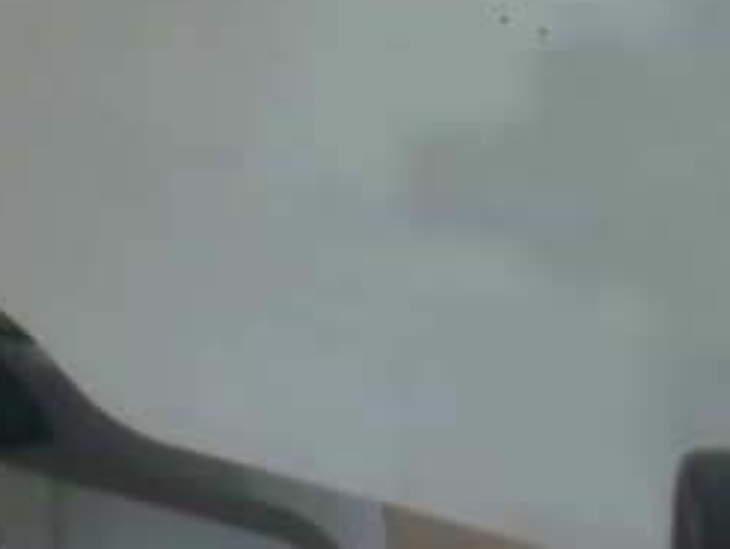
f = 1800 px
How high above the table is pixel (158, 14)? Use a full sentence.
Pixel (158, 14) is 0.0 centimeters above the table.

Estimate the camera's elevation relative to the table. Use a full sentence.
The camera is 44.1 centimeters above the table.

